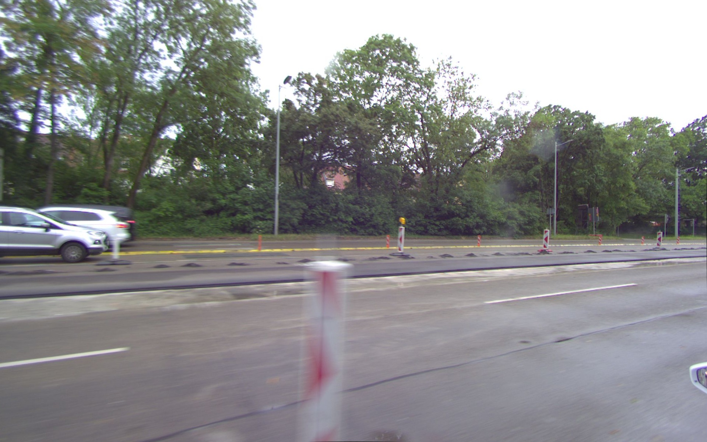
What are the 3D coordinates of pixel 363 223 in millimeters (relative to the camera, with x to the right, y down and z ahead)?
(583, -3, 28845)

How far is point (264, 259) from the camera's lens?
40.3 ft

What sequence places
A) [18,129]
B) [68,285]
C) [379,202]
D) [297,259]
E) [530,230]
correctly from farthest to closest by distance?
[530,230] → [379,202] → [18,129] → [297,259] → [68,285]

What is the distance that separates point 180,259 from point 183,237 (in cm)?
963

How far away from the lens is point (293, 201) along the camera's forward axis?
25218 mm

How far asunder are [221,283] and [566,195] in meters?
46.0

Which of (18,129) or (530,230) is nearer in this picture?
(18,129)

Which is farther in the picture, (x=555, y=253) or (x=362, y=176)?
(x=362, y=176)

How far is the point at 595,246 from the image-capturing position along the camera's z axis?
24.8 metres

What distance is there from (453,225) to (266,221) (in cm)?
1733

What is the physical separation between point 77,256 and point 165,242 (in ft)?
22.0

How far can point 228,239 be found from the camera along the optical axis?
69.6 ft

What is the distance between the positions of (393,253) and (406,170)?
27413 millimetres

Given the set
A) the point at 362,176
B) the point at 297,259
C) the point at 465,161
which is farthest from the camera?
the point at 465,161

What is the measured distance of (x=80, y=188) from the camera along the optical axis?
69.7ft

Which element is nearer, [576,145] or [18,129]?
[18,129]

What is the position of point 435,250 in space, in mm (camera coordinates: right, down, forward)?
(3891, 1274, 17793)

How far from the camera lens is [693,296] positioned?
8060 millimetres

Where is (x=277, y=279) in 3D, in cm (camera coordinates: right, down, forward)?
(-194, 133, 895)

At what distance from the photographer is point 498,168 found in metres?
45.1

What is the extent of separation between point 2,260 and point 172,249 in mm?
5154

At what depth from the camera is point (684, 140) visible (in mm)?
65922

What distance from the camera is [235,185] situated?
24580 millimetres
